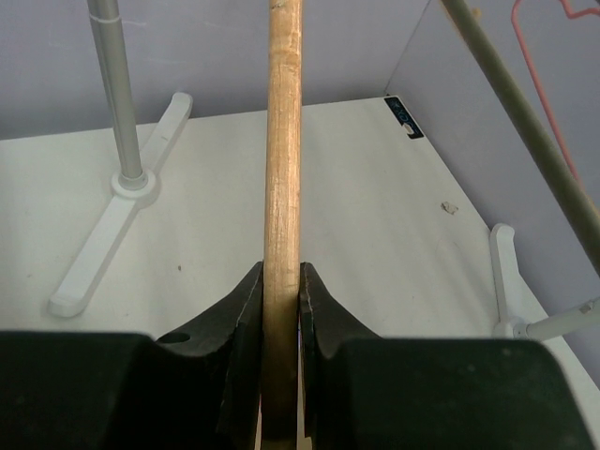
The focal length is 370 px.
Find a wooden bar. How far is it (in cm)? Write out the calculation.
Position in the image: (282, 187)
Endpoints: (265, 224), (299, 225)
Size in pixels = sqrt((299 - 265)**2 + (225 - 224)**2) = 34 px
True size ~ 1.1 cm
Depth = focal length * true size / size in pixels = 370 * 1.1 / 34 = 12.0 cm
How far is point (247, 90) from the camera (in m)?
0.624
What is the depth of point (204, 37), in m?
0.515
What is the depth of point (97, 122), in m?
0.565
